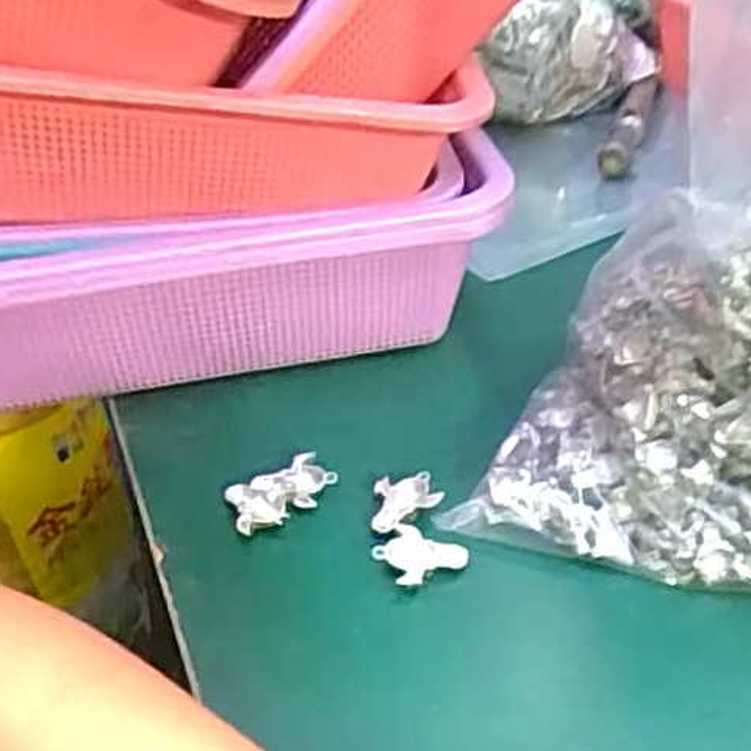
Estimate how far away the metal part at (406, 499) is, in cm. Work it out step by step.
Edges: (374, 493), (443, 493)
True span: about 2.9 cm
Span in pixels = 443 - 374 = 69 px
Focal length: about 1000 px
Depth = focal length * true span / span in pixels = 1000 * 2.9 / 69 = 42.0 cm
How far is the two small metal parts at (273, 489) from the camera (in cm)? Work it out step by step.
Edges: (234, 522), (337, 474)
True span: about 4.8 cm
Span in pixels = sqrt((337 - 234)^2 + (522 - 474)^2) = 114 px
Depth = focal length * true span / span in pixels = 1000 * 4.8 / 114 = 42.1 cm
